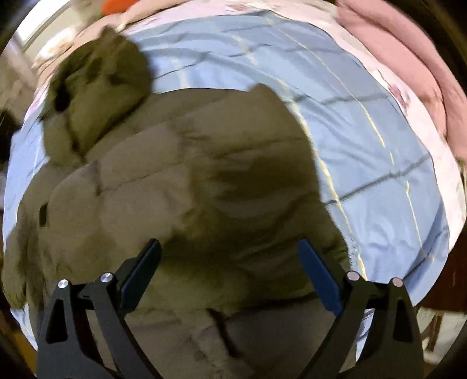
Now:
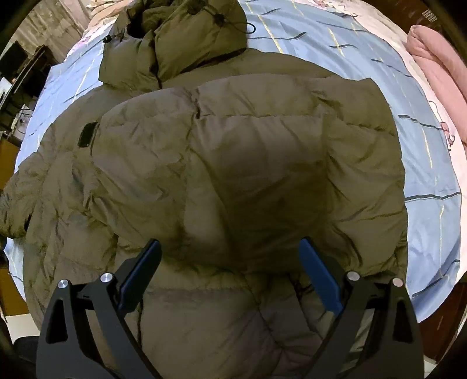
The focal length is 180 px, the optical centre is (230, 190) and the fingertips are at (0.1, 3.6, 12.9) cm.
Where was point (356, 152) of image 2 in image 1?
[230, 185]
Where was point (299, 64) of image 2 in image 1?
[194, 94]
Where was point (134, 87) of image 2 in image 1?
[68, 163]
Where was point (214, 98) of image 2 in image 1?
[109, 171]
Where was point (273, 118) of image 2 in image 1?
[149, 180]
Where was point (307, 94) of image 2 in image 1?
[177, 139]
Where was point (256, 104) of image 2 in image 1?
[137, 167]
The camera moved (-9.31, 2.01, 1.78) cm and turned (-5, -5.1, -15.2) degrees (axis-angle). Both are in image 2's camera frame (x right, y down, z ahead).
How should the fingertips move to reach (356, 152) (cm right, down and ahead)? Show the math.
Match in image 1: (230, 185)
Lens distortion: too large to triangulate
Depth by eye ≈ 13.4 cm
Right of the camera ≈ 11.6 cm
Down from the camera ≈ -3.6 cm
Offset = (right, down, depth) - fingertips = (11.6, -3.6, 13.4) - (0.1, 3.6, 12.9) = (11.5, -7.2, 0.5) cm
Would closing now pinch that exact spot? no
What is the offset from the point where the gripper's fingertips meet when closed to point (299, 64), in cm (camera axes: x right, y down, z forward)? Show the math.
Match in image 1: (194, 94)
Lens distortion: too large to triangulate
Depth by eye ≈ 19.5 cm
Right of the camera ≈ 9.8 cm
Down from the camera ≈ -18.0 cm
Offset = (right, down, depth) - fingertips = (9.8, -18.0, 19.5) - (0.1, 3.6, 12.9) = (9.7, -21.6, 6.6) cm
Would closing now pinch that exact spot? no
